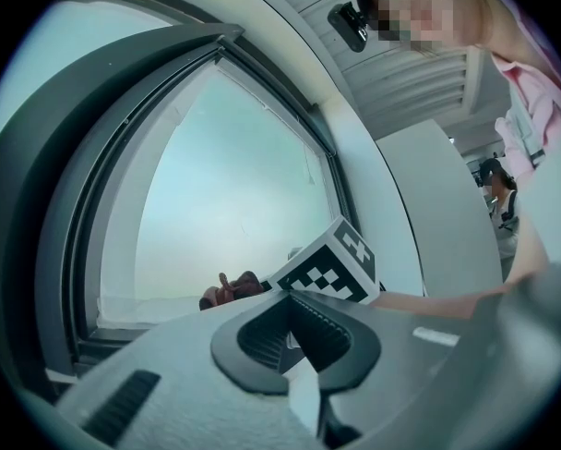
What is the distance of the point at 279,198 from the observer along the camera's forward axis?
39.9 cm

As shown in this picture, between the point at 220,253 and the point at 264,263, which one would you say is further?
the point at 264,263

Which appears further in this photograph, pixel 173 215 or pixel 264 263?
pixel 264 263

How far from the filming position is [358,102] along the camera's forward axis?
1.128 meters

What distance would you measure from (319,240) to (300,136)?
29.17 inches

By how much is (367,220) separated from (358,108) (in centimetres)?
150.8

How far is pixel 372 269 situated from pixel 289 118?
2.286ft

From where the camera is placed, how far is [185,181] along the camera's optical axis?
211 mm

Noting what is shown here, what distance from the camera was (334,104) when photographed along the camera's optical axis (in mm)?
927

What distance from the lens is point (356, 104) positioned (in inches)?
45.59

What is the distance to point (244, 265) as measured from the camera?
0.853 ft

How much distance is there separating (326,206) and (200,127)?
0.608 meters

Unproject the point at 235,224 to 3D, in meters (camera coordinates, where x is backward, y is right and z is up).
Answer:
(-0.270, -0.088, 0.002)

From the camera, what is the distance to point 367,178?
0.695 meters

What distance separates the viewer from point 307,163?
0.660 meters

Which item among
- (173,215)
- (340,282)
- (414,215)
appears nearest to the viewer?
(340,282)

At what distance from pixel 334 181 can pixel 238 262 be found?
704 millimetres

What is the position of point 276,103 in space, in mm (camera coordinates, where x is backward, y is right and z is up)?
(-474, -21, 511)

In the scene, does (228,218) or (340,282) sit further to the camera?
(228,218)

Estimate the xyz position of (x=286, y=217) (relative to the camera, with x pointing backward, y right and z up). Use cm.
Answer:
(-40.2, 1.7, 2.1)

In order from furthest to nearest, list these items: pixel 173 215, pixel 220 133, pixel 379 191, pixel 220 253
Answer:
pixel 379 191 → pixel 220 133 → pixel 220 253 → pixel 173 215

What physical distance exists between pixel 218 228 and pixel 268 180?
0.209m

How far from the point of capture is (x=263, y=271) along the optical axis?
0.948 feet
